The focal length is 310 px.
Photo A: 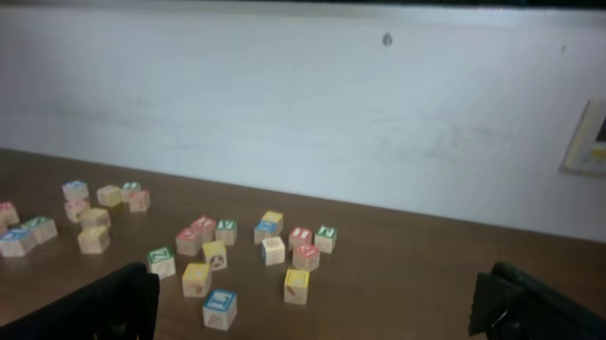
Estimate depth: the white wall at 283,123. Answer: It's roughly 65.5 cm from the lens.
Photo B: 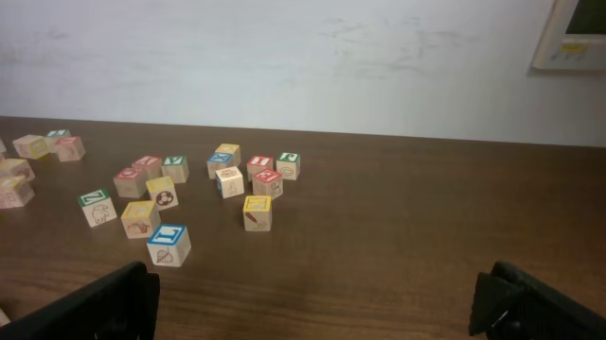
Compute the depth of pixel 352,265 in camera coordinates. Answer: Its depth is about 32.3 cm.
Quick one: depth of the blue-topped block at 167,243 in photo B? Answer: Estimated at 30.5 cm.
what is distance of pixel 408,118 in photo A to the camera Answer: Around 59.4 cm.
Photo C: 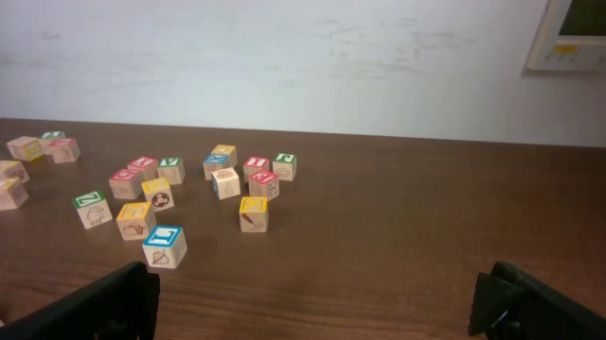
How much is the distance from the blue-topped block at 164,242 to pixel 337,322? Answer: Estimated: 18.3 cm.
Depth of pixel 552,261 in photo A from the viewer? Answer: Somewhere near 53.1 cm.
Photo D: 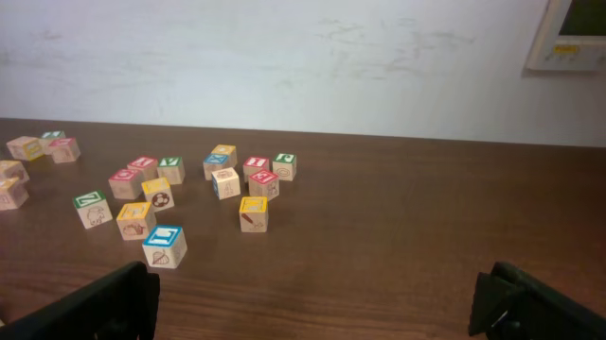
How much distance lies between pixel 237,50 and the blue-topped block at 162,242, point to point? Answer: 39.4 cm
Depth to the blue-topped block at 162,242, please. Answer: Estimated at 30.6 cm.
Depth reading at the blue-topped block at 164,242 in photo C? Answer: Approximately 30.6 cm.
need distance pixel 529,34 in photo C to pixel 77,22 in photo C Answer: Just about 80.3 cm.
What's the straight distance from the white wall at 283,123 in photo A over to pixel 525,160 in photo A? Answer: Around 47.4 cm.
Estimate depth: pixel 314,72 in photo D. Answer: Somewhere near 57.5 cm.
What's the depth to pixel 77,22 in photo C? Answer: Approximately 56.7 cm.
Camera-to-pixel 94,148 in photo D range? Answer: The camera is 55.3 cm from pixel 94,148 in photo D.
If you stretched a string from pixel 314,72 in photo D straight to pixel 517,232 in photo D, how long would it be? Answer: Estimated: 40.7 cm.
